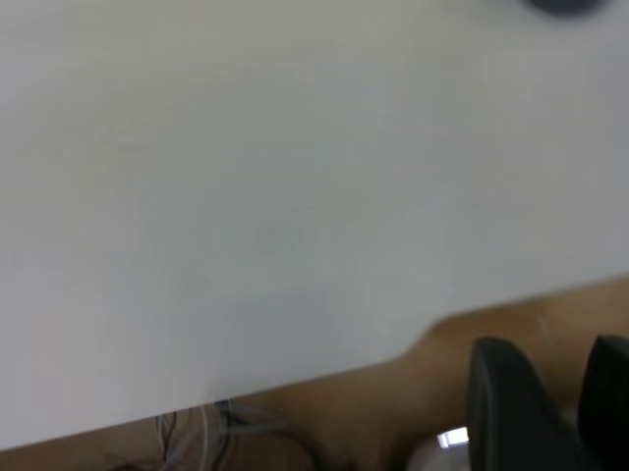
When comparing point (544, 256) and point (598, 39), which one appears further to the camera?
point (598, 39)

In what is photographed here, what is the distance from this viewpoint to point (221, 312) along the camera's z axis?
509 mm

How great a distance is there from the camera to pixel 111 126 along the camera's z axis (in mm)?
540

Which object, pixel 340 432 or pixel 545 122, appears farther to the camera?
pixel 545 122

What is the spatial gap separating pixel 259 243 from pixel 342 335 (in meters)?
0.106

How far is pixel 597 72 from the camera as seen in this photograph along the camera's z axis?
21.46 inches

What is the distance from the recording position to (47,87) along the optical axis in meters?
0.547

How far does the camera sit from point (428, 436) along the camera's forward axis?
0.488 meters

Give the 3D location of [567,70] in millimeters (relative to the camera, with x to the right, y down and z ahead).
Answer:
(221, -155, 546)

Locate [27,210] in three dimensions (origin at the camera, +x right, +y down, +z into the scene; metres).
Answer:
(-0.255, -0.028, 0.527)

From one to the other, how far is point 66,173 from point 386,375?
0.328 m

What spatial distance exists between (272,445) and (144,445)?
107 mm

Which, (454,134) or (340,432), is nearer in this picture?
(340,432)

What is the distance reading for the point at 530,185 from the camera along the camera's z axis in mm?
526

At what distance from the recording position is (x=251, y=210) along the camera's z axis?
0.525 metres

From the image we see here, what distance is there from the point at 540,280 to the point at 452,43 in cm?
22.7

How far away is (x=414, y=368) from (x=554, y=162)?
0.717 feet

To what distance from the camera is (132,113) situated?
54.2 centimetres

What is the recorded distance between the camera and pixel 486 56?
1.801 ft

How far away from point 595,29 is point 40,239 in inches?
20.73

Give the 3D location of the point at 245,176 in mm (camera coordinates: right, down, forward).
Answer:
(-67, -59, 531)
